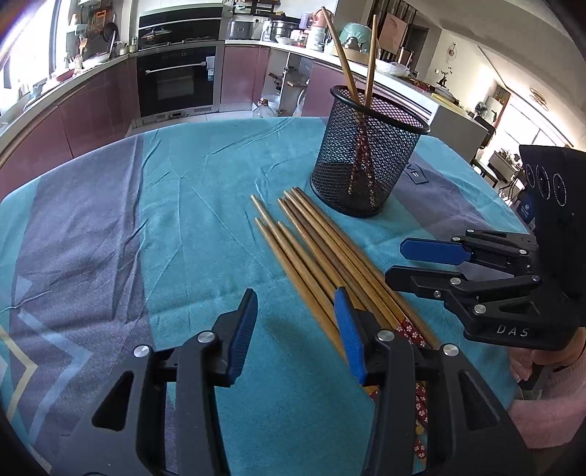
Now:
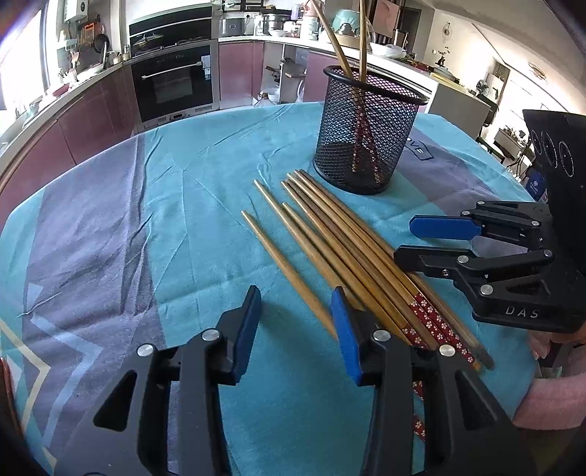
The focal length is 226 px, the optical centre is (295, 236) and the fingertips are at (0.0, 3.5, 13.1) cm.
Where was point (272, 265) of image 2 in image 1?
[265, 283]
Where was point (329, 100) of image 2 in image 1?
[332, 120]
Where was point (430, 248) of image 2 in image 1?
[422, 270]
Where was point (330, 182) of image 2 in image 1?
[326, 202]
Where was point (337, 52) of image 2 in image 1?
[343, 67]
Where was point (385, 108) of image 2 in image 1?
[387, 134]
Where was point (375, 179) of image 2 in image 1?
[371, 203]
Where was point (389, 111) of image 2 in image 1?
[390, 137]
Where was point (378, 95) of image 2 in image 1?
[382, 121]
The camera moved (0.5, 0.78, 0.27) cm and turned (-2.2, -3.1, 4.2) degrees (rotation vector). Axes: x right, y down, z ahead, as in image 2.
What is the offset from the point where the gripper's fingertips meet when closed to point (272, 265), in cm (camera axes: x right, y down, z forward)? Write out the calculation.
In image 1: (265, 283)
Lens distortion: too large to triangulate
Estimated depth ≈ 14.1 cm
Right of the camera = (x - centre x) × depth / focal length = (272 - 295) × 14.1 / 226 = -1.4 cm
Down from the camera = (y - centre y) × depth / focal length = (265 - 236) × 14.1 / 226 = 1.8 cm
Offset = (right, down, depth) - fingertips = (-1.4, 1.8, 14.1) - (0.0, 3.5, 13.1) = (-1.4, -1.7, 1.0) cm
Between the fingers? maybe
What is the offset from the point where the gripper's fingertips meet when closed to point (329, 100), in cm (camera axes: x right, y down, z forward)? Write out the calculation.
In image 1: (332, 120)
Lens distortion: too large to triangulate
Estimated depth ≈ 15.4 cm
Right of the camera ≈ 2.7 cm
Down from the camera ≈ -10.8 cm
Offset = (right, down, depth) - fingertips = (2.7, -10.8, 15.4) - (0.0, 3.5, 13.1) = (2.7, -14.3, 2.3) cm
Between the fingers? no
